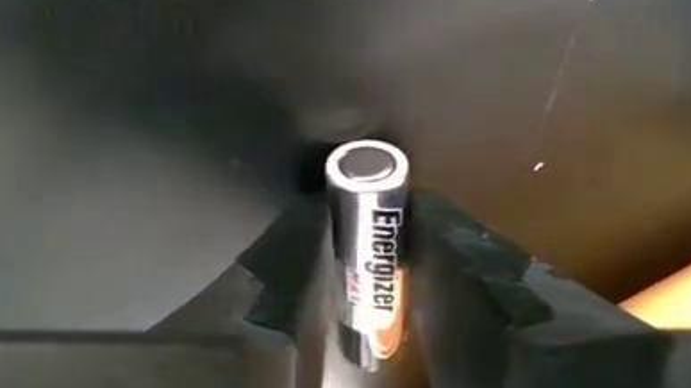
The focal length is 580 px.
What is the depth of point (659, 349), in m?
0.04
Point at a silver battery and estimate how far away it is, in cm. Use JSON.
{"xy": [368, 168], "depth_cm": 9.3}
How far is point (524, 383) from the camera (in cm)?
6.2
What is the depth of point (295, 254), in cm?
7.6
